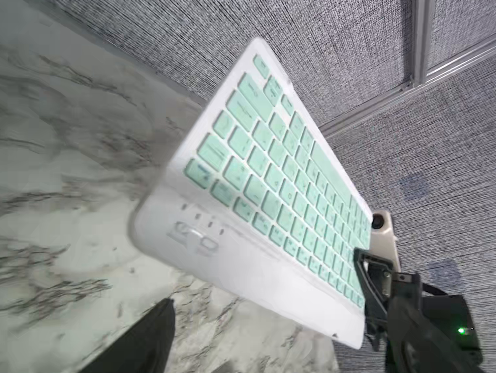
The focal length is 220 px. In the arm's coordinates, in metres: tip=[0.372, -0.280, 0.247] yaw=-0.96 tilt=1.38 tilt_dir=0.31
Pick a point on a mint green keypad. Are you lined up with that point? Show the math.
Mint green keypad: at (280, 193)
Where the gripper would land if it went straight down: (46, 356)
Error right in the picture ≈ 0.015 m
Error up in the picture ≈ 0.074 m
Picture right, in the arm's axes = (cos(yaw), sin(yaw)) = (cos(-0.96), sin(-0.96)) = (0.574, -0.819)
Picture up, in the arm's axes = (-sin(yaw), cos(yaw)) = (0.819, 0.574)
Move = error right · picture right + error up · picture up = 0.015 · (0.574, -0.819) + 0.074 · (0.819, 0.574) = (0.069, 0.030) m
New position = tip + move = (0.372, -0.280) + (0.069, 0.030) = (0.441, -0.250) m
Distance to move = √(0.069² + 0.030²) = 0.075 m
Lined up (within 0.02 m)? 0.075 ≥ 0.02, so no
